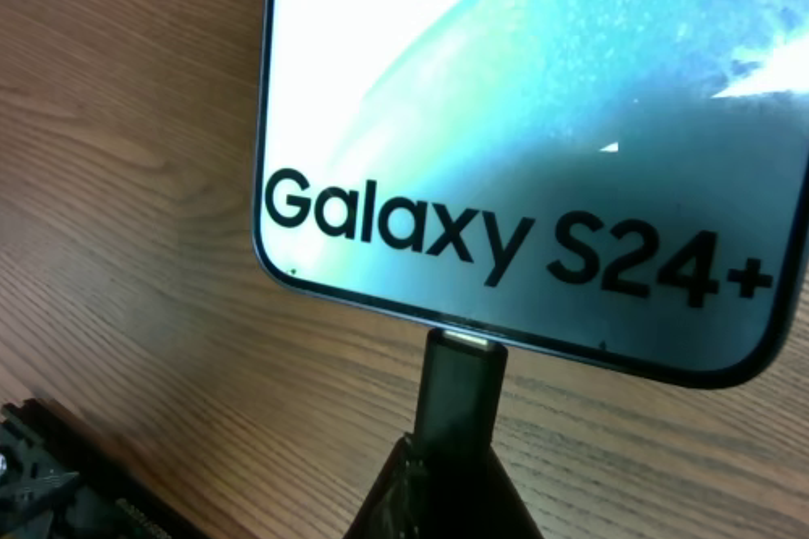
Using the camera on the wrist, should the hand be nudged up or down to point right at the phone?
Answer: Camera frame says up.
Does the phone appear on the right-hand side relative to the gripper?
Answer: Yes
